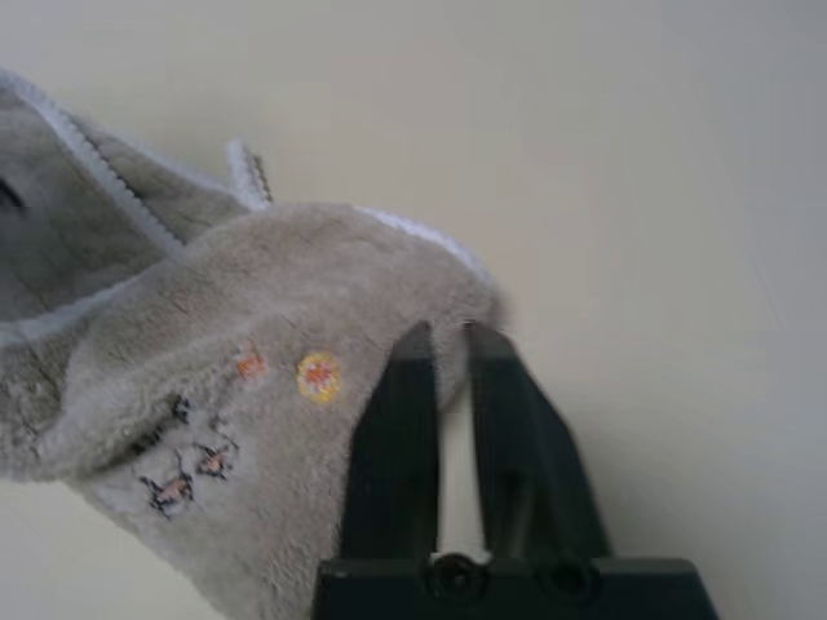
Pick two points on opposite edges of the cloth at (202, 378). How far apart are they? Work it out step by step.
Actual size ≈ 12.6 cm
Opposite edges: (136, 534), (277, 205)
Size in pixels = √((277 - 136)² + (534 - 205)²) = 358 px
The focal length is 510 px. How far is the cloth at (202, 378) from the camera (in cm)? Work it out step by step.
Depth = focal length × actual size / size in pixels = 510 × 12.6 / 358 = 17.9 cm
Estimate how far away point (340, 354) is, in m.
0.184
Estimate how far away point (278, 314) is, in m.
0.188
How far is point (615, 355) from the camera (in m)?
0.209
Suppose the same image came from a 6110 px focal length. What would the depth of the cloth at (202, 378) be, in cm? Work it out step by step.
Depth = focal length × actual size / size in pixels = 6110 × 12.6 / 358 = 215.0 cm
